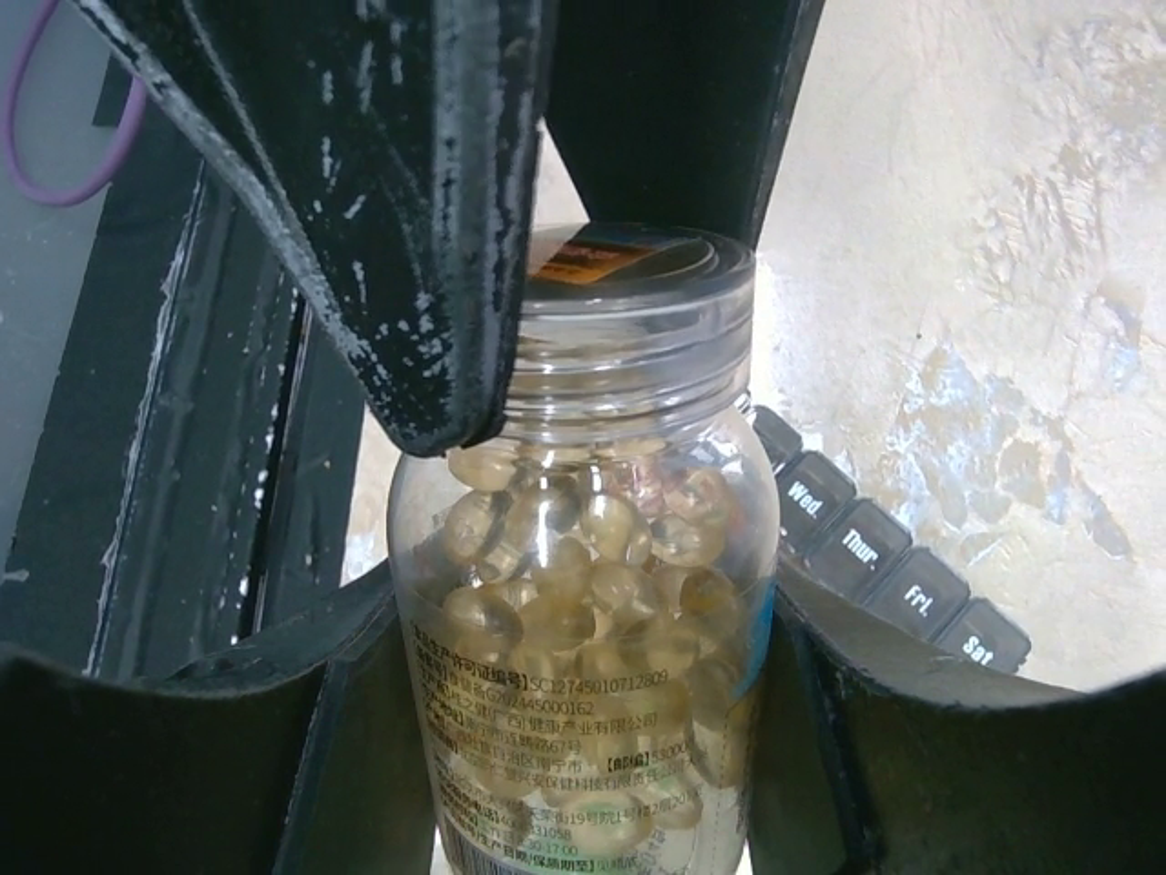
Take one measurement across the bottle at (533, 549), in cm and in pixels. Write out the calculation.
True size ~ 5.0 cm
Edge pixels: (390, 549), (777, 549)
Apparent size = 777 - 390 = 387 px
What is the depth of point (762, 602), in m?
0.095
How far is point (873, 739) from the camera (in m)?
0.066
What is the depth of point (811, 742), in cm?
8.4
